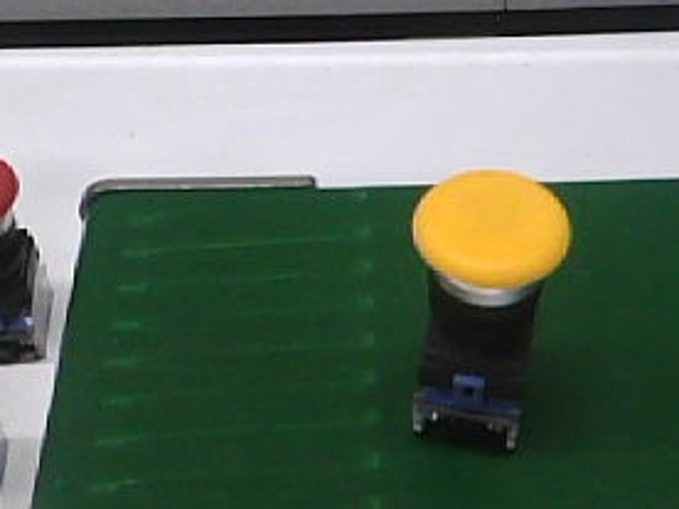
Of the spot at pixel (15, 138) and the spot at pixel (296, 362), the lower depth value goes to the spot at pixel (296, 362).
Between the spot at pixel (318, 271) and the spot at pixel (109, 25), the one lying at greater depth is the spot at pixel (109, 25).
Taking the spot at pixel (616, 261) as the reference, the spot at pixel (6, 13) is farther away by 18.9 cm.
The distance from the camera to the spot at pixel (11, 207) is 40.6 cm.
